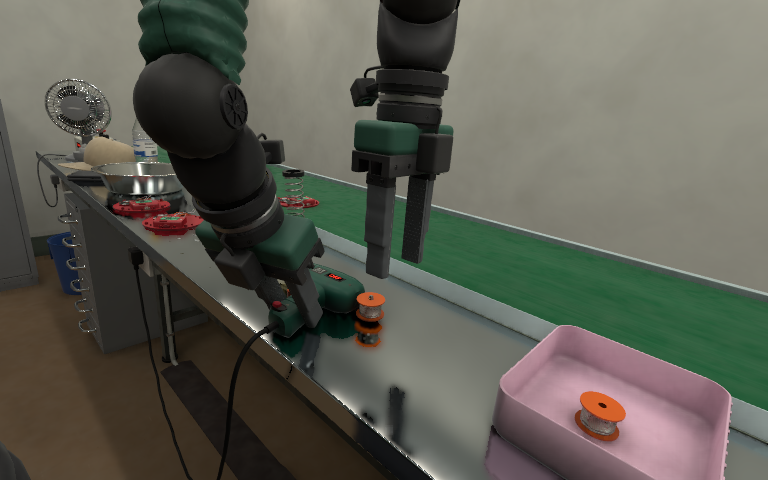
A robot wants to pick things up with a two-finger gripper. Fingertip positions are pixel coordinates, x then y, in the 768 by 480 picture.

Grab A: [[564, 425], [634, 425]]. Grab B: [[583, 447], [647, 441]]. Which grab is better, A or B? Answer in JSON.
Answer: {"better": "A", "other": "slips"}

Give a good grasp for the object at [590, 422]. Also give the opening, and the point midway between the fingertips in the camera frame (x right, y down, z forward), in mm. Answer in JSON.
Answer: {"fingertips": [[563, 406], [634, 439]], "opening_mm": 58, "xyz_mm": [191, 163, 345]}

